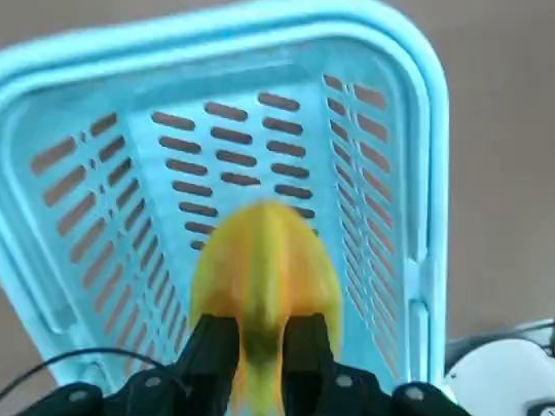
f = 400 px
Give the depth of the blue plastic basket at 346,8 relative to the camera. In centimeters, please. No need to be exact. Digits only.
16
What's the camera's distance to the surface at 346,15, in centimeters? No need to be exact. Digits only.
16
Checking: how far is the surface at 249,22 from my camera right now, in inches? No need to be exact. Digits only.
6
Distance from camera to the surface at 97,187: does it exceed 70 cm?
No
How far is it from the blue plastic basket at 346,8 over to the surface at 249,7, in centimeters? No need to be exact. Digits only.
4
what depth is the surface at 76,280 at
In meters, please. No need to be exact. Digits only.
0.24
